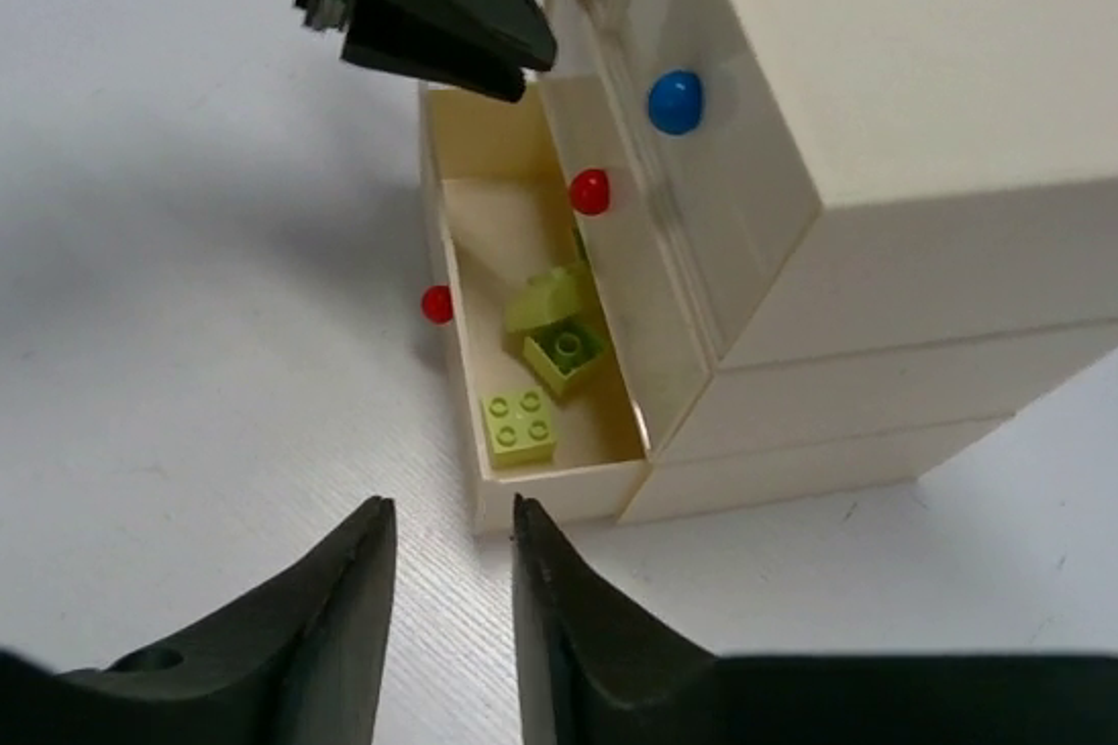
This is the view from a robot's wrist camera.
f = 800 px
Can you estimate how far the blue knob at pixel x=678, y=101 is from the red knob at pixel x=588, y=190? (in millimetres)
88 millimetres
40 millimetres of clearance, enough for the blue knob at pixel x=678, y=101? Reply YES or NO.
YES
